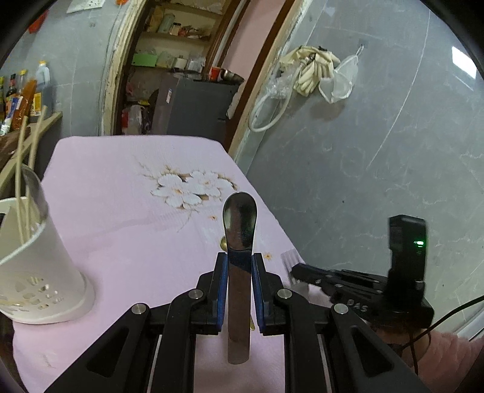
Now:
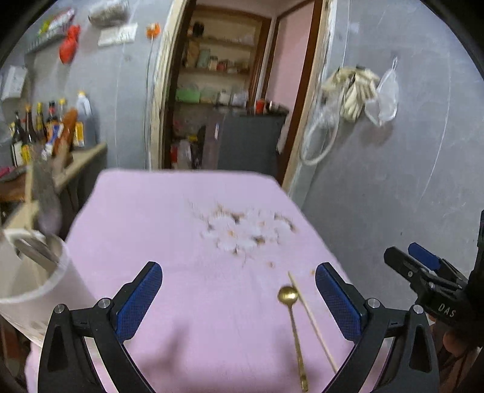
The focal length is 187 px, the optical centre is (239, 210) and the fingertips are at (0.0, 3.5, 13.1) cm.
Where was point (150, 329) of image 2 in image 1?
[104, 277]
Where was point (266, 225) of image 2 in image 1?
[210, 184]
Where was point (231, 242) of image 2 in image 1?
[178, 199]
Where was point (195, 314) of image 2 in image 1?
[145, 261]
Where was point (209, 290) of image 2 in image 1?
[157, 239]
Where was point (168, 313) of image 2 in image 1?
[121, 261]
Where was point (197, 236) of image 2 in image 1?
[147, 193]
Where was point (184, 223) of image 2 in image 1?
[135, 183]
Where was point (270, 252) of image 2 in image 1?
[213, 207]
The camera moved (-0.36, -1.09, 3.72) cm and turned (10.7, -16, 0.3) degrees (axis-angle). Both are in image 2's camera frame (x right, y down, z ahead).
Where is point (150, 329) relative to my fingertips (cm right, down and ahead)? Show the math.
In image 1: (104, 277)
Lens distortion: too large to triangulate
Depth by eye ≈ 15.8 cm
Right of the camera ≈ -9.8 cm
Down from the camera ≈ 13.1 cm
Offset = (right, down, depth) - fingertips = (-9.8, 13.1, 15.8) - (0.0, 3.5, 13.1) = (-9.8, 9.6, 2.7) cm
If I closed now, would that point be between the fingertips? no
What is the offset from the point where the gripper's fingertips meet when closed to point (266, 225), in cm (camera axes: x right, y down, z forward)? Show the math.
In image 1: (210, 184)
Lens distortion: small
With the camera's turn undone = (210, 184) rotated by (-10.7, 16, -0.3) degrees = (263, 219)
Parallax in y = 219 - 225 = -6 px, too small to triangulate
Depth by eye ≈ 36.1 cm
Right of the camera ≈ 5.4 cm
Down from the camera ≈ 2.9 cm
Offset = (right, down, depth) - fingertips = (5.4, 2.9, 36.1) - (0.0, 3.5, 13.1) = (5.4, -0.6, 23.0) cm
If I closed now, would that point be between the fingertips? no
